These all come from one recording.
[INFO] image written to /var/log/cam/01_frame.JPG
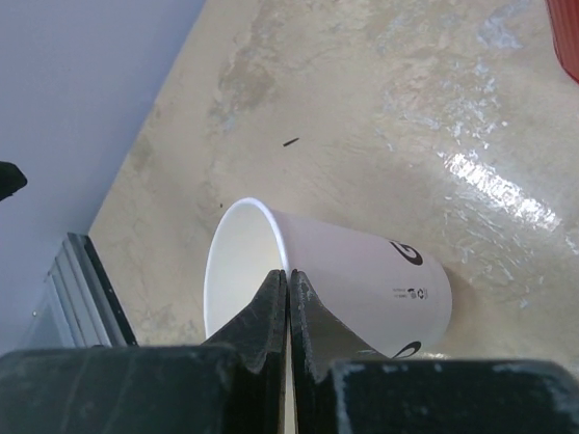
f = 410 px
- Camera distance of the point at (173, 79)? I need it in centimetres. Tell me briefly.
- About 50.4 cm.
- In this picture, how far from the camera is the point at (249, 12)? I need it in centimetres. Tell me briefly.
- About 43.1 cm.
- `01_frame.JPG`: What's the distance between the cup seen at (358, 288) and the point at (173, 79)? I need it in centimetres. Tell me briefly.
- Approximately 42.2 cm.
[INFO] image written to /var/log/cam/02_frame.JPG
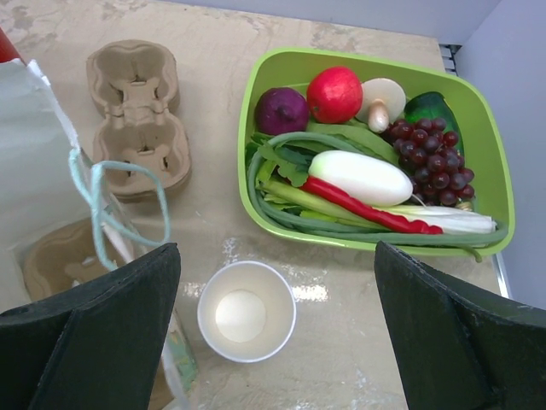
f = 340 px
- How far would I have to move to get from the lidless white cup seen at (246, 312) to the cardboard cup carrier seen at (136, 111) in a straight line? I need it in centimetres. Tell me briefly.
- About 27.2 cm, straight-line.
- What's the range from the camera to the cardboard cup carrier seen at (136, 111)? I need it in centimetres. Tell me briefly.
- About 39.6 cm.
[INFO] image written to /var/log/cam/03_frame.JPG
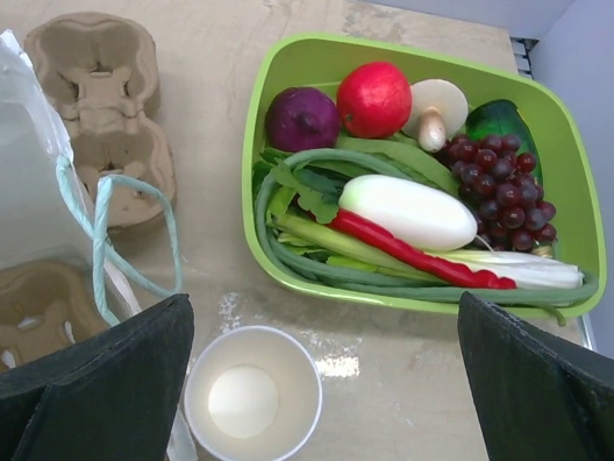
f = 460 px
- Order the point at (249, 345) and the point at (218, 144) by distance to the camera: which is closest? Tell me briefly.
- The point at (249, 345), it seems.
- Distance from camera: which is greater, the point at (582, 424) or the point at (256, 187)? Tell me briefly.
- The more distant is the point at (256, 187).
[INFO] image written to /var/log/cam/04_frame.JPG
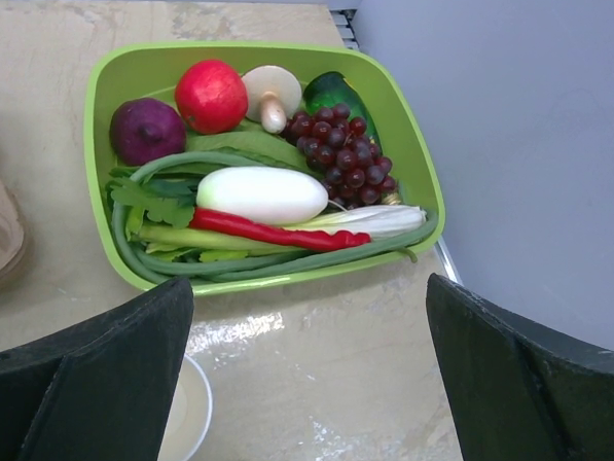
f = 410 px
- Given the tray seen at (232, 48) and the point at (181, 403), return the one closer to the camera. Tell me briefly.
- It's the point at (181, 403).
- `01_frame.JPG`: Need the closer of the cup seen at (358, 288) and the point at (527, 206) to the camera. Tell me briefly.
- I'd say the cup seen at (358, 288).
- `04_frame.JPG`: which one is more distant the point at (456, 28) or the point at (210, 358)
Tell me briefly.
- The point at (456, 28).
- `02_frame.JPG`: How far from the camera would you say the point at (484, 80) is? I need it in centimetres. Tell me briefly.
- 60.0 cm from the camera.
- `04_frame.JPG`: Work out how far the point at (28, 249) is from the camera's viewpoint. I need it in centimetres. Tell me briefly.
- I'd estimate 34.1 cm.
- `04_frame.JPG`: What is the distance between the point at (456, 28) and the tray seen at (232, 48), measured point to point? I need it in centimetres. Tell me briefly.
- About 28.0 cm, straight-line.
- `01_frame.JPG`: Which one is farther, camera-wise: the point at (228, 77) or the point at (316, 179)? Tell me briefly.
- Looks like the point at (228, 77).
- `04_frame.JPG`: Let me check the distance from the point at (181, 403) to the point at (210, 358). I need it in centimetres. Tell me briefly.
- 4.8 cm
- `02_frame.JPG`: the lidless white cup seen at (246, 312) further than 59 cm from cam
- no
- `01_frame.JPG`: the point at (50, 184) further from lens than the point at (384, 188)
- yes
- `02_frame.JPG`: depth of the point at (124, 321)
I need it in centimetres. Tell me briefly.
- Around 9.5 cm.
